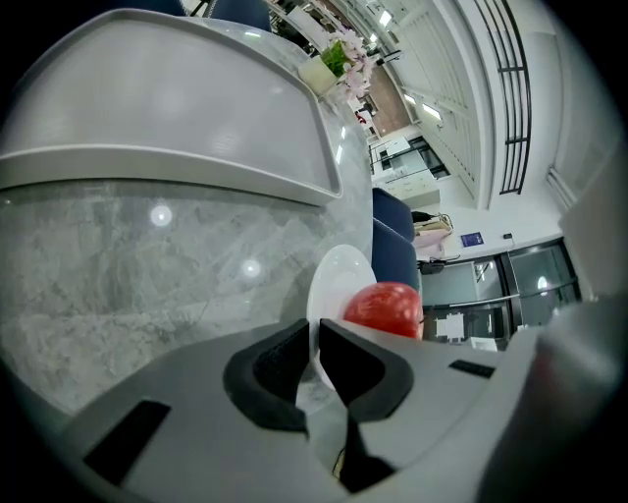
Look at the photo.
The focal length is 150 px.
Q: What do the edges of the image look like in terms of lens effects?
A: The view is strongly curved by a fisheye lens, and the corners fall off to black.
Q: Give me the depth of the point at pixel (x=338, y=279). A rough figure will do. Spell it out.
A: one hundred forty-six millimetres
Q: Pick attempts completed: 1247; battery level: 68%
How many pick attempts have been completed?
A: 1247 pick attempts have been completed.
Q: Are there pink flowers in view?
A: Yes, there are.
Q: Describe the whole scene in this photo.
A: A wide fisheye view shows a gripper with black fingertips over a grey marbled tabletop, close to a white plate and a shiny red round object. A pale grey tray and a small planter with pink flowers are also on the table. Behind them are dark blue chairs and a bright indoor space with white walls, glass panels and ceiling lights.
